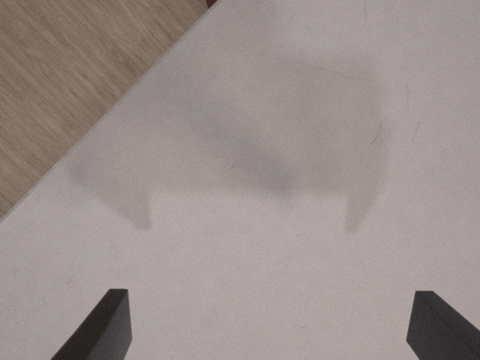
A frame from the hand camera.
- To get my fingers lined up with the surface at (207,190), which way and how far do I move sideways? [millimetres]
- 28 mm left
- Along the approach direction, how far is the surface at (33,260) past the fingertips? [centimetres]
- about 6.3 cm
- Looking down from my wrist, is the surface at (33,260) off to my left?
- yes
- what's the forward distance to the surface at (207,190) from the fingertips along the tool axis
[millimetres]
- about 63 mm
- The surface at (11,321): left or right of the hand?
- left
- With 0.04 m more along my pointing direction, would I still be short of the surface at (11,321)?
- yes
